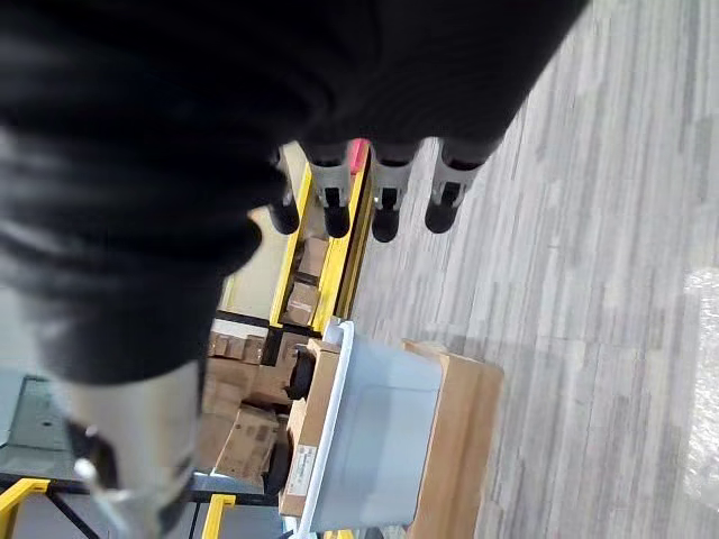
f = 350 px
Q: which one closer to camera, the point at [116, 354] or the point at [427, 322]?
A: the point at [116, 354]
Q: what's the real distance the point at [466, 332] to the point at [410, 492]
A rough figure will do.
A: 523 mm
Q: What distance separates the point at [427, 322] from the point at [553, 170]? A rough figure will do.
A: 724 mm
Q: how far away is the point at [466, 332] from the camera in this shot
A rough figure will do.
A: 1189 mm
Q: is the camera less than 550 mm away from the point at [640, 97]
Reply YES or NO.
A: NO
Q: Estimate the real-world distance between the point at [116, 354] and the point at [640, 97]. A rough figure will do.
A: 1084 mm
